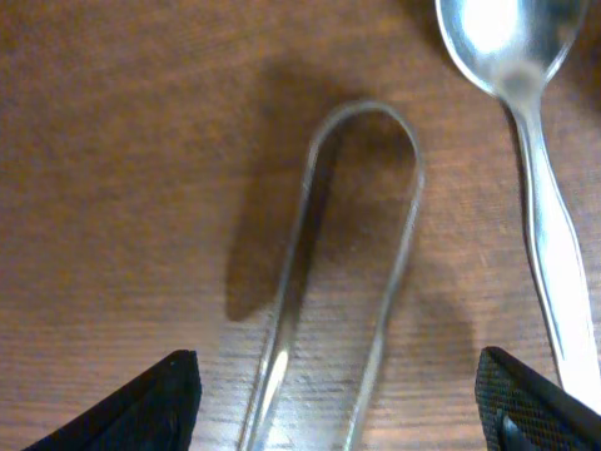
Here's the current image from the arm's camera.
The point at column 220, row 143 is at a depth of 10.6 cm.
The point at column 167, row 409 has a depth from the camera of 8.2 cm.
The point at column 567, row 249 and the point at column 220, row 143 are 8.8 cm apart.
